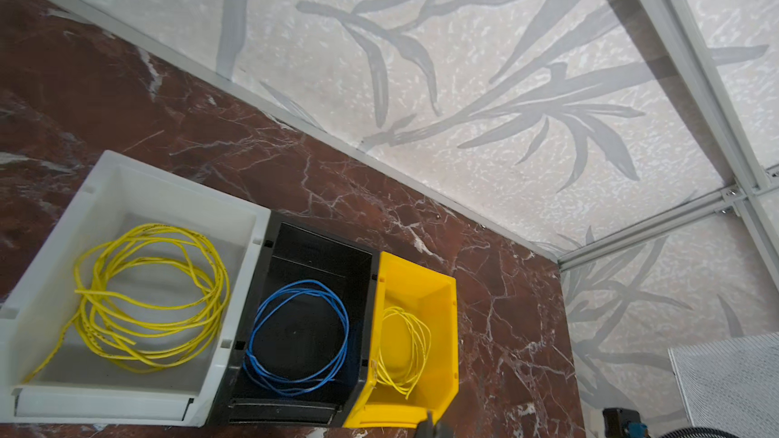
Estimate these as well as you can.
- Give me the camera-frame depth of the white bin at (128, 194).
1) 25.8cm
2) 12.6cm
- 1
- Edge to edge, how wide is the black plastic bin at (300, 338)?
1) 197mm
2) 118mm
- 2
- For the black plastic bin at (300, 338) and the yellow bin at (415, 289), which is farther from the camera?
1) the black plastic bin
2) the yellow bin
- 2
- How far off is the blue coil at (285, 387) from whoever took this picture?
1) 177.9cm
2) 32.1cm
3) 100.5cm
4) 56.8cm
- 2
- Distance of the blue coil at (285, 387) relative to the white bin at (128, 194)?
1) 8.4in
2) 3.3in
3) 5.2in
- 1
